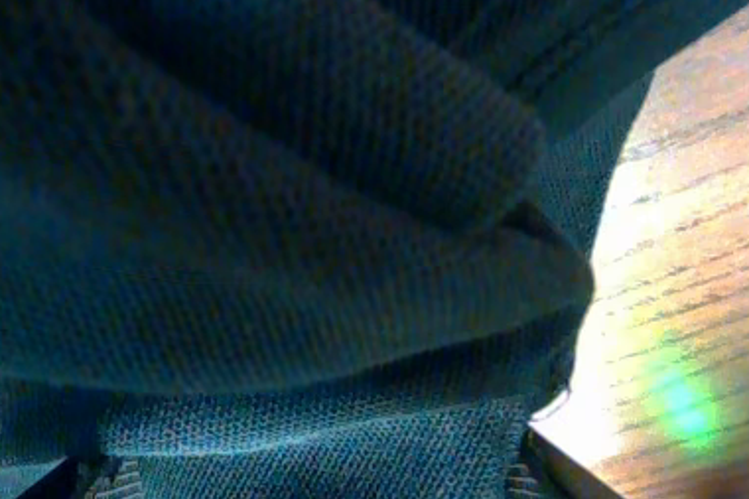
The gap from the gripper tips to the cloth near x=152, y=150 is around 55 mm.
